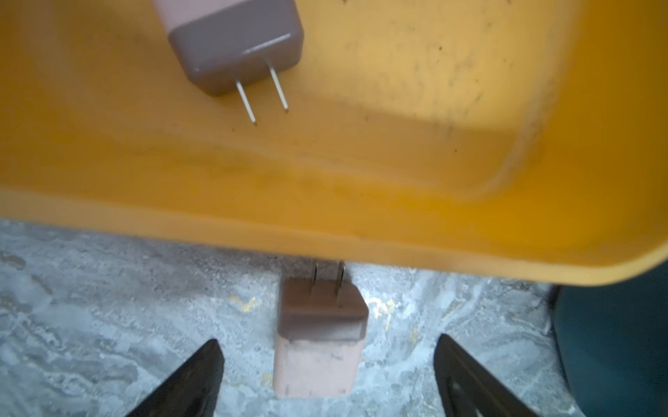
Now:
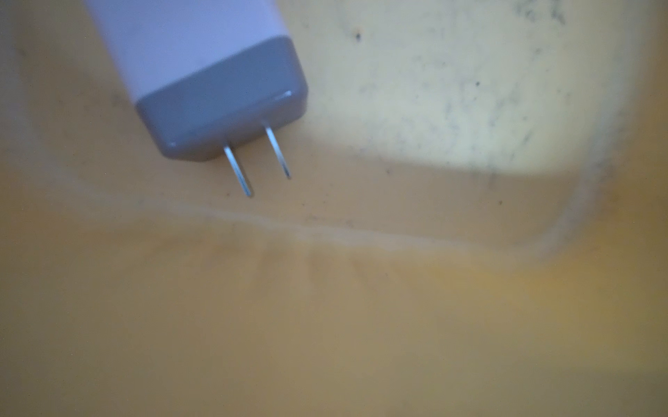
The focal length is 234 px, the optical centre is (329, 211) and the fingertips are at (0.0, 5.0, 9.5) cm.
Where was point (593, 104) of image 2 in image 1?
[530, 73]
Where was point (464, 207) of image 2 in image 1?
[427, 152]
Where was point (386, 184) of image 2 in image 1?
[365, 128]
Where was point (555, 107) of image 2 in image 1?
[501, 73]
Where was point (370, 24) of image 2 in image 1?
out of view
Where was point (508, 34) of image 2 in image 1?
[466, 9]
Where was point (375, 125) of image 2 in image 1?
[357, 78]
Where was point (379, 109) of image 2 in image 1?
[360, 64]
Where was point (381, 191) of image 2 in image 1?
[360, 134]
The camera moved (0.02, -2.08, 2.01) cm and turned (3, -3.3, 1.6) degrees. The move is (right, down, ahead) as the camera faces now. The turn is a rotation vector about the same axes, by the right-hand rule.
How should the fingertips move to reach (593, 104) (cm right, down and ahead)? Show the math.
Same point in image 1: (530, 73)
Lens distortion: small
With the camera's turn undone = (530, 73) rotated by (-3, 3.3, -1.6) degrees = (544, 77)
Shift in x = 544 - 593 = -49 px
Pixels from centre = 544 - 329 = 215 px
Depth = (focal length * move right - pixels from centre * move ahead) / shift = (234 * 0.02 - 215 * 2.01) / (-49) = (4.68 - 432.15) / (-49) = -427.47 / (-49) = 8.7 cm
Right of the camera ≈ 9.9 cm
Down from the camera ≈ -3.7 cm
Offset = (right, down, depth) - fingertips = (9.9, -3.7, 8.7) - (0.0, 5.0, 9.5) = (9.9, -8.7, -0.8) cm
Between the fingers? no
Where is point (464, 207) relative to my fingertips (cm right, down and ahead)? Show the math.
Same point in image 1: (427, 152)
Lens distortion: small, but non-square pixels can throw off triangulation
Depth by eye ≈ 9.2 cm
Right of the camera = (x - centre x) * depth / focal length = (464 - 329) * 9.2 / 234 = 5.3 cm
Down from the camera = (y - centre y) * depth / focal length = (207 - 211) * 9.2 / 234 = -0.2 cm
Offset = (right, down, depth) - fingertips = (5.3, -0.2, 9.2) - (0.0, 5.0, 9.5) = (5.3, -5.2, -0.3) cm
Between the fingers? no
